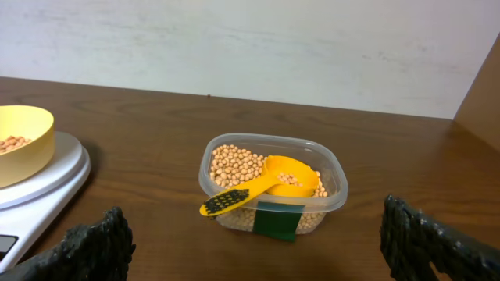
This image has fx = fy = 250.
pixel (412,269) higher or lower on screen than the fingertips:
lower
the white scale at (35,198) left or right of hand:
left
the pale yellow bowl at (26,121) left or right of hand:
left
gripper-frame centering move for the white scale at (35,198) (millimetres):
left: 228, then down: 99
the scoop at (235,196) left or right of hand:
left
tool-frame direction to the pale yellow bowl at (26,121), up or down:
down
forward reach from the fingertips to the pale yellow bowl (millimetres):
217
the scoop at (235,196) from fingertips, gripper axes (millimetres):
left: 11, then down: 69, then forward: 112
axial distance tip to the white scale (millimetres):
144
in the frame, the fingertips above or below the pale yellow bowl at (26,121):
below
